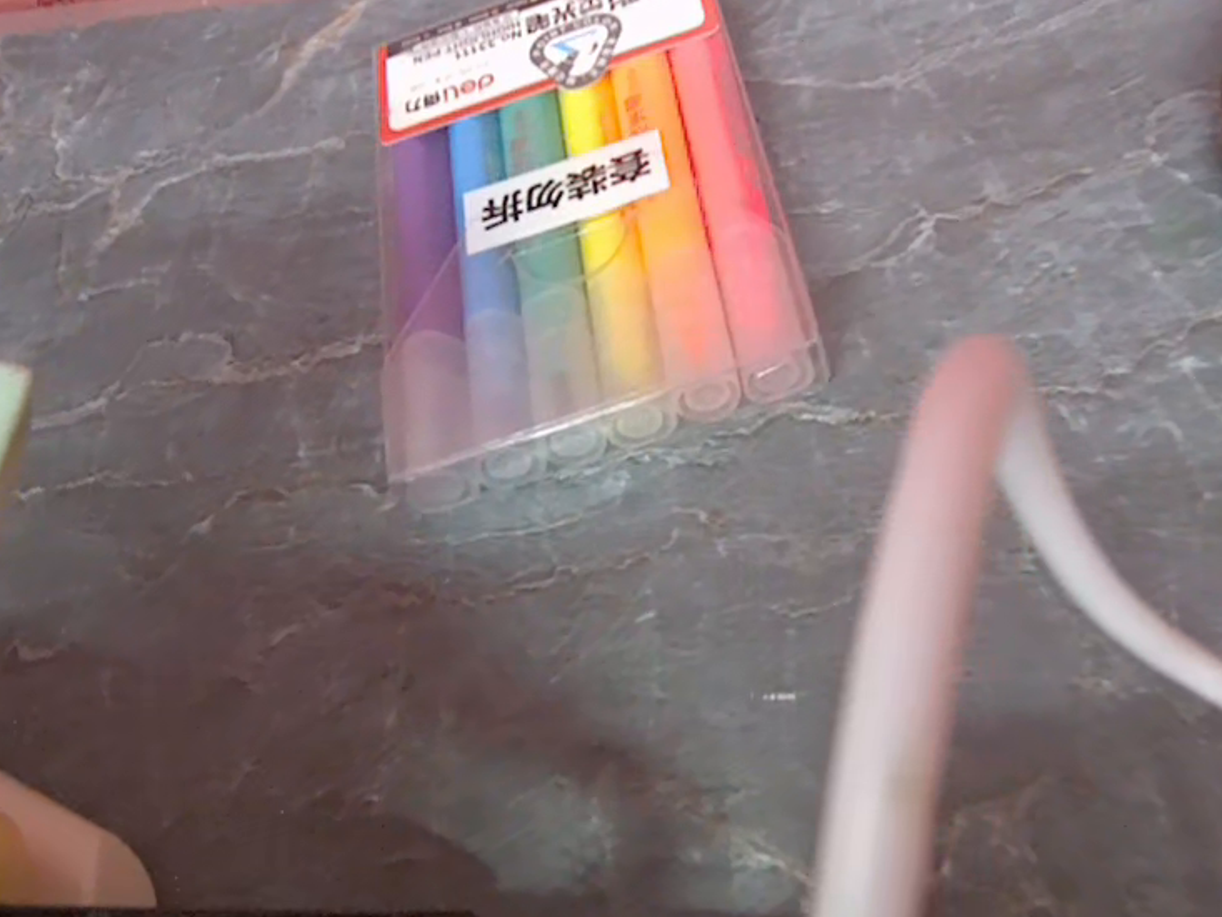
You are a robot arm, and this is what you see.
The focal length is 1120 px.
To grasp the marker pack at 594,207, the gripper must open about 94 millimeters.
